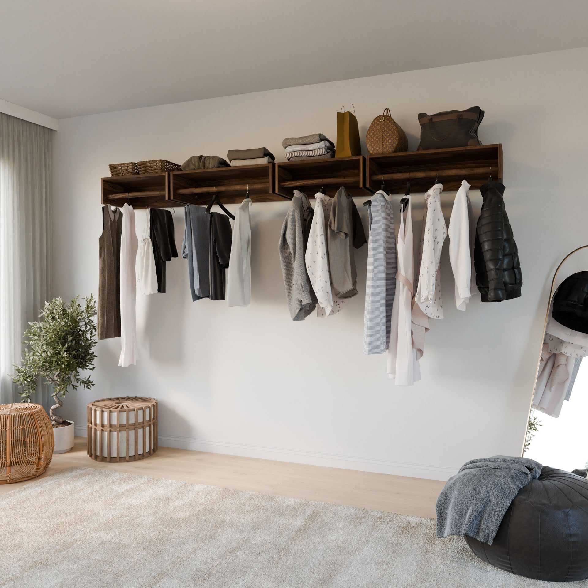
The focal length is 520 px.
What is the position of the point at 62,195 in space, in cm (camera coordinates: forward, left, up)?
(420, 187, 80)

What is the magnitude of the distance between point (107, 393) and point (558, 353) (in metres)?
3.18

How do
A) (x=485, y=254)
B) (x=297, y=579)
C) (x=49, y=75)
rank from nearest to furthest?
(x=297, y=579) < (x=485, y=254) < (x=49, y=75)

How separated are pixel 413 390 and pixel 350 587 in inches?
57.6

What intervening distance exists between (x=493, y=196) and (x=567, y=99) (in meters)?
0.83

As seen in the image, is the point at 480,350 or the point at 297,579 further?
the point at 480,350

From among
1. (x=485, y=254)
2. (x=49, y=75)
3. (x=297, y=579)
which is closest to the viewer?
(x=297, y=579)

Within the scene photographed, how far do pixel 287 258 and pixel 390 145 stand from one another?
0.89 m

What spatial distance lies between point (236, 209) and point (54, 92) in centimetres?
152

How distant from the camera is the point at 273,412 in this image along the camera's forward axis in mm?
3596

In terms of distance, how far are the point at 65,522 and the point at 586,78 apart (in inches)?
143

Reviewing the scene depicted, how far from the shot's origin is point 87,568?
2.12m

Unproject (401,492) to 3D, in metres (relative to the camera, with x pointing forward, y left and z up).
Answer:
(2.99, -0.62, -1.14)

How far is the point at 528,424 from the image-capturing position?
114 inches

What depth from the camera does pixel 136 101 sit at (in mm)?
3799

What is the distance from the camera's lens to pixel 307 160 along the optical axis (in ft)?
10.2

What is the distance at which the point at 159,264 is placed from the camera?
142 inches

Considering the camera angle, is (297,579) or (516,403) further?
(516,403)

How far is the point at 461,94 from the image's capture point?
3150 millimetres

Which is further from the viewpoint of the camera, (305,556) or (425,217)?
(425,217)

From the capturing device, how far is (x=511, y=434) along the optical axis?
3.07m

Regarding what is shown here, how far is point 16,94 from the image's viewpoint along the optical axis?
12.0 feet

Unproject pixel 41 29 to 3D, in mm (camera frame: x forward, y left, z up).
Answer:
(2750, 1334, 1396)
